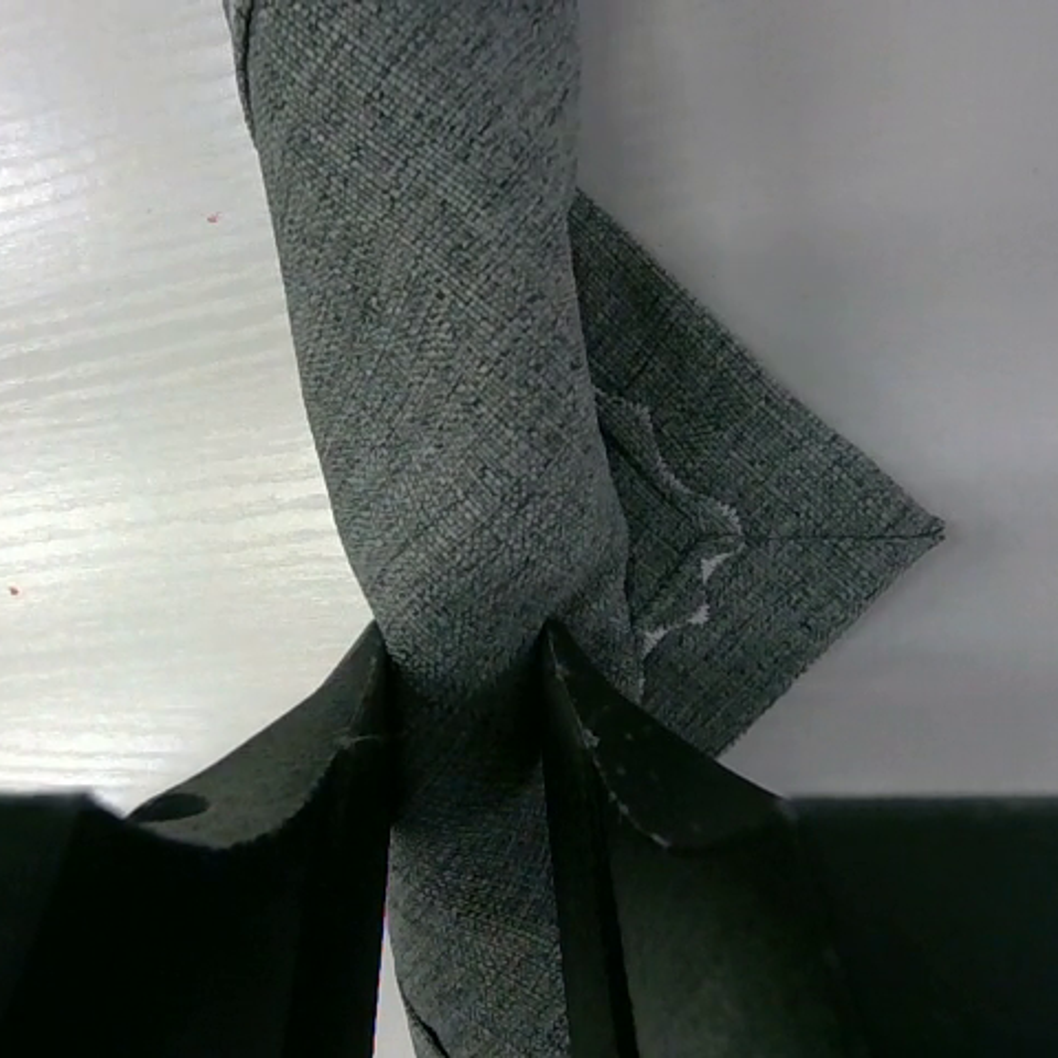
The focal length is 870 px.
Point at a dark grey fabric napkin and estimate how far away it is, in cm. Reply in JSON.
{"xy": [549, 439], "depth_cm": 12.2}
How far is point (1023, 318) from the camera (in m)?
0.127
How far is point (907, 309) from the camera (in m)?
0.131
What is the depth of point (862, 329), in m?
0.133
